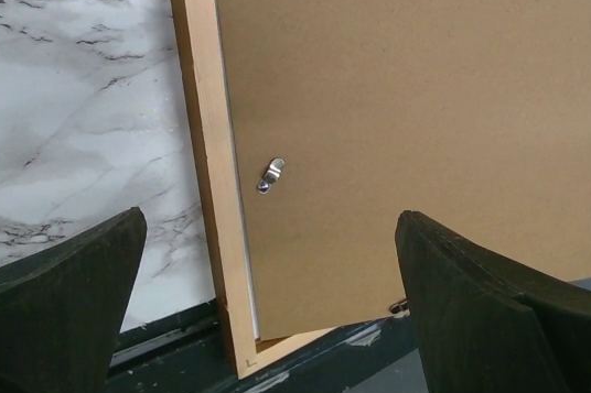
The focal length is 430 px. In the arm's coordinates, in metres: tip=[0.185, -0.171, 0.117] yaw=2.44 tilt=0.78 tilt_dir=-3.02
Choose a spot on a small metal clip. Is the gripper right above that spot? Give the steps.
Small metal clip: pixel (277, 164)
Going straight down, the gripper lands at: (170, 149)
Gap right in the image ≈ 0.055 m
Gap up in the image ≈ -0.014 m
Image right, in the arm's axes = (cos(yaw), sin(yaw)) = (cos(2.44), sin(2.44)) = (-0.764, 0.645)
Image up, in the arm's axes = (-sin(yaw), cos(yaw)) = (-0.645, -0.764)
Move = gap right * image right + gap up * image up = 0.055 * (-0.764, 0.645) + (-0.014) * (-0.645, -0.764) = (-0.033, 0.046) m
Target = tip + move = (0.185, -0.171) + (-0.033, 0.046) = (0.152, -0.125) m
Distance to move = sqrt((-0.033)^2 + 0.046^2) = 0.057 m
Lined up (within 0.02 m)? 0.057 >= 0.02, so no
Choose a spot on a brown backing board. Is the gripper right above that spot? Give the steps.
Brown backing board: pixel (433, 54)
Going straight down, the gripper lands at: (170, 149)
Gap right in the image ≈ 0.132 m
Gap up in the image ≈ 0.047 m
Image right, in the arm's axes = (cos(yaw), sin(yaw)) = (cos(2.44), sin(2.44)) = (-0.764, 0.645)
Image up, in the arm's axes = (-sin(yaw), cos(yaw)) = (-0.645, -0.764)
Move = gap right * image right + gap up * image up = 0.132 * (-0.764, 0.645) + 0.047 * (-0.645, -0.764) = (-0.131, 0.049) m
Target = tip + move = (0.185, -0.171) + (-0.131, 0.049) = (0.054, -0.122) m
Distance to move = sqrt((-0.131)^2 + 0.049^2) = 0.140 m
Lined up (within 0.02 m)? 0.140 >= 0.02, so no
